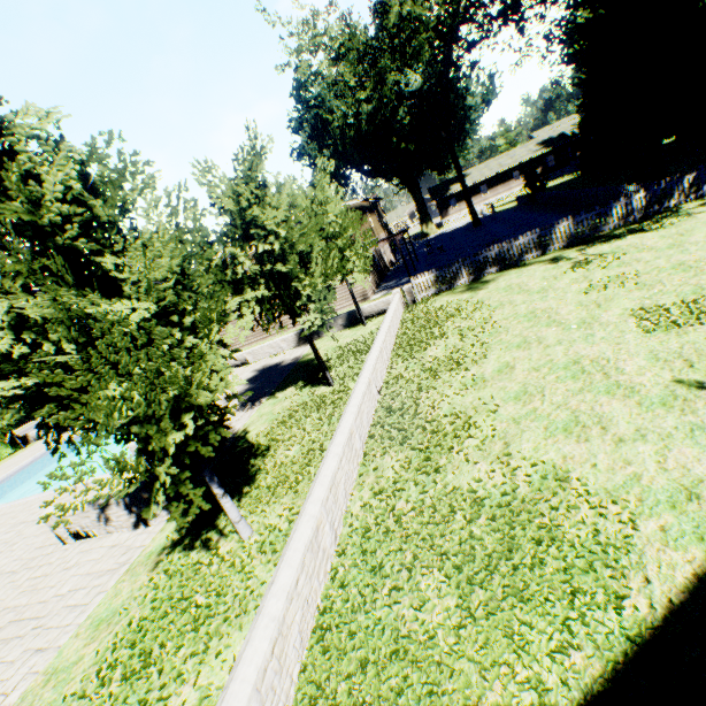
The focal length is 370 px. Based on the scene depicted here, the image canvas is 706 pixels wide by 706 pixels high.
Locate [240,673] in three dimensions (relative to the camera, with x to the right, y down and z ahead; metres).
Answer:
(-1.15, 3.27, 3.74)

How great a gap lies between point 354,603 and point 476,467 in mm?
2876

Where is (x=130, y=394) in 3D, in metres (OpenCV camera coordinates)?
(-2.75, 0.52, 4.58)

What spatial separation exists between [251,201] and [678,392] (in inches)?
408

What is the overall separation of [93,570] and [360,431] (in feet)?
22.3

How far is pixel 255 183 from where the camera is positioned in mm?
10356

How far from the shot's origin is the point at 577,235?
1682cm

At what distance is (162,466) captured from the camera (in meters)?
5.57

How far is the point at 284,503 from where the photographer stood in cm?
760

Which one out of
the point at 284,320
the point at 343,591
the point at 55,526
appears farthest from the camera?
the point at 284,320

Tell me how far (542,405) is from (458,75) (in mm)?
45989

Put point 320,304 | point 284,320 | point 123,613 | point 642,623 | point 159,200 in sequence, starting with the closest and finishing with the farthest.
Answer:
point 642,623, point 159,200, point 123,613, point 320,304, point 284,320

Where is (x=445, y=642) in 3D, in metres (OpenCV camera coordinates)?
(1.01, 3.15, 3.96)

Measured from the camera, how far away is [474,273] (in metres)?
19.8

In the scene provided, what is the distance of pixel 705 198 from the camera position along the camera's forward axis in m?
15.1

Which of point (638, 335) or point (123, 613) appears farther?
point (638, 335)

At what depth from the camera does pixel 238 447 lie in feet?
37.4

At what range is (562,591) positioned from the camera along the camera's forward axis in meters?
3.95

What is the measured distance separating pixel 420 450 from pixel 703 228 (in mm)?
12901

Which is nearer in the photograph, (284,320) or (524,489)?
(524,489)

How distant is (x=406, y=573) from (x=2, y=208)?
7.05 metres

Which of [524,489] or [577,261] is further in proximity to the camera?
[577,261]

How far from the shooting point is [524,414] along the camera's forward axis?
23.2 ft
